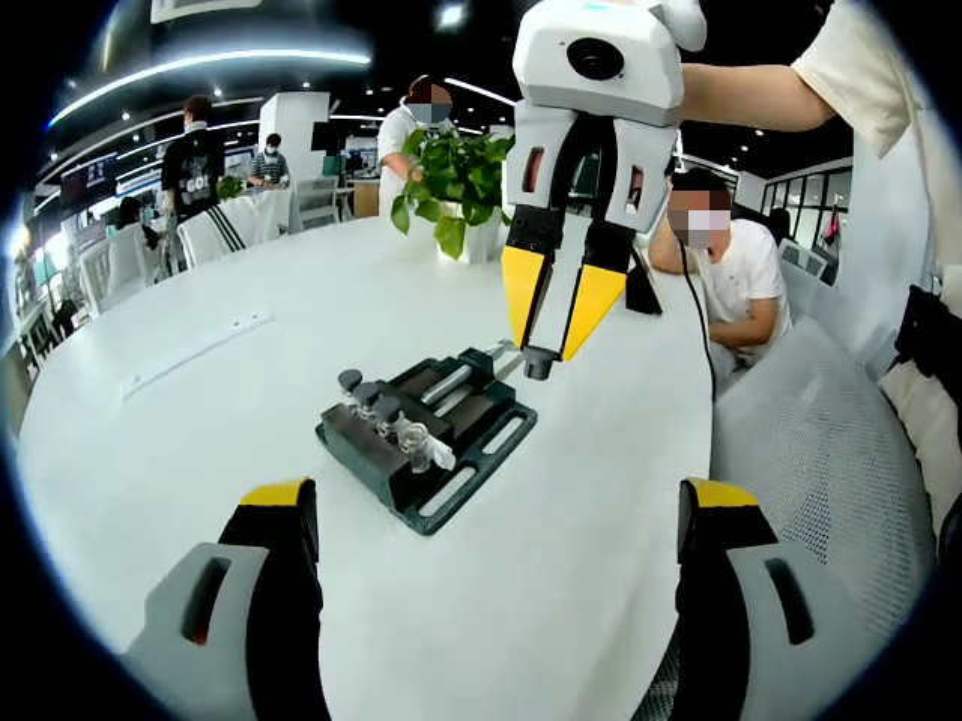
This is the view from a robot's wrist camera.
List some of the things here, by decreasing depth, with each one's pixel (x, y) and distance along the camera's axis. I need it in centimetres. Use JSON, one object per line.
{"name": "white chair", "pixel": [316, 199], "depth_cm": 250.1}
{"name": "green potted plant", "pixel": [454, 184], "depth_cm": 55.9}
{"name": "small glass vial", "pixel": [349, 380], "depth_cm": 21.1}
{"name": "small glass vial", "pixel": [366, 394], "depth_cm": 20.2}
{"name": "small glass vial", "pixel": [388, 409], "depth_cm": 19.5}
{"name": "small glass vial", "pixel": [414, 440], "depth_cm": 19.2}

